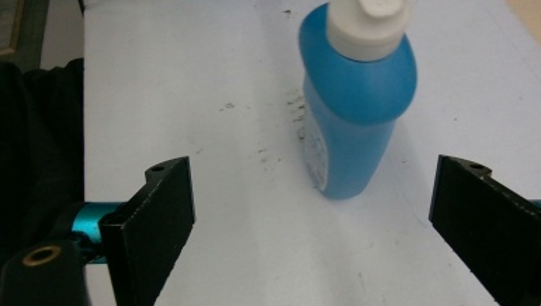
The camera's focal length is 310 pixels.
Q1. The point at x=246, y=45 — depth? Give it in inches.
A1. 14.3 inches

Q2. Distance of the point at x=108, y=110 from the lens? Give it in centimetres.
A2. 35.1 centimetres

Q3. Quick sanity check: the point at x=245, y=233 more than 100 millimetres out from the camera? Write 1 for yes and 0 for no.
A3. 1

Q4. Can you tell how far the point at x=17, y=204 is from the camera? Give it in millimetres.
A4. 306 millimetres

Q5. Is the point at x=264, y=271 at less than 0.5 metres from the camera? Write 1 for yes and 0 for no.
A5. 1

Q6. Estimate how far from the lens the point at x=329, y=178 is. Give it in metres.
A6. 0.238 metres

